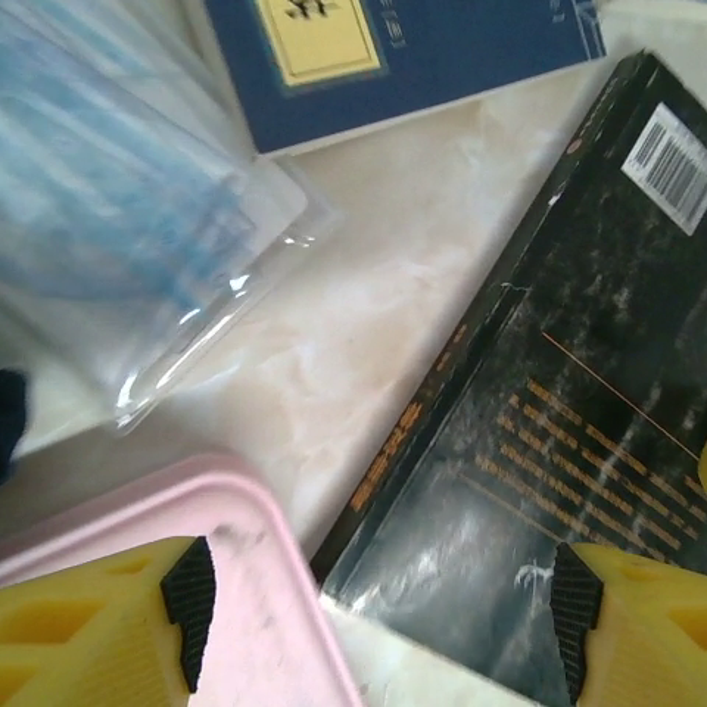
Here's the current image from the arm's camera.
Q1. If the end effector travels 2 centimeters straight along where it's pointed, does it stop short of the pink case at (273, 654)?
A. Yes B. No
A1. A.

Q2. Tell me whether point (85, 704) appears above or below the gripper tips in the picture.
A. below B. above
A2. A.

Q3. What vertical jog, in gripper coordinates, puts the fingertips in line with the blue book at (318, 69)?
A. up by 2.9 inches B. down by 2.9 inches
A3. A.

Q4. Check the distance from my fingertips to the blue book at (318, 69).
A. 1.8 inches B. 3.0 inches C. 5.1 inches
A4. C.

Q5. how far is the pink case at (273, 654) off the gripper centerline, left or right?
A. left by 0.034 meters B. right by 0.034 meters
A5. A.

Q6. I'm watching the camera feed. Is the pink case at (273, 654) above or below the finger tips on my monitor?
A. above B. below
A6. B.

